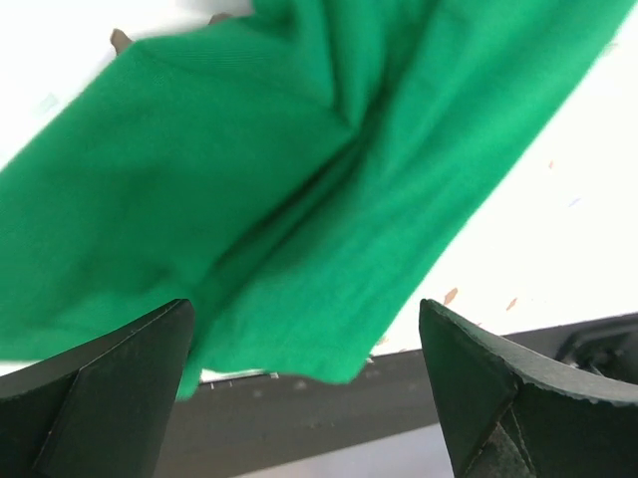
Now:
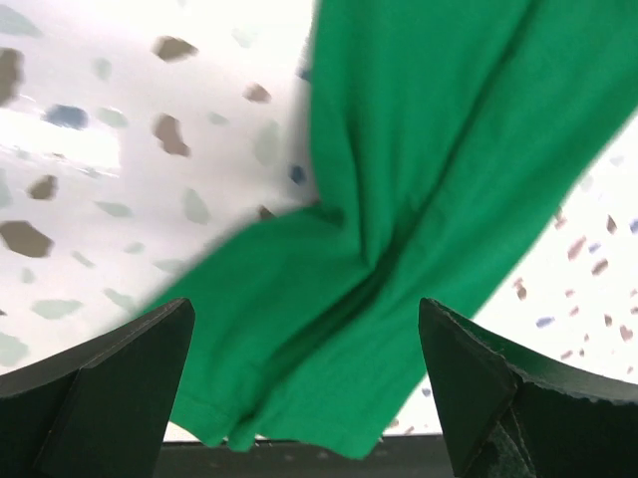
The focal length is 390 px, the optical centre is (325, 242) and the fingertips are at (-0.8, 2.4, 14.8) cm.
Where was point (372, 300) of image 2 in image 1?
[353, 179]
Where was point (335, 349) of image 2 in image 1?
[298, 257]
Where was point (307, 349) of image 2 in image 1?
[259, 258]
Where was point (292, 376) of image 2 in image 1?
[241, 297]
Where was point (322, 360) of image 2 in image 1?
[281, 274]
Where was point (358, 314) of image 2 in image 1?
[332, 201]
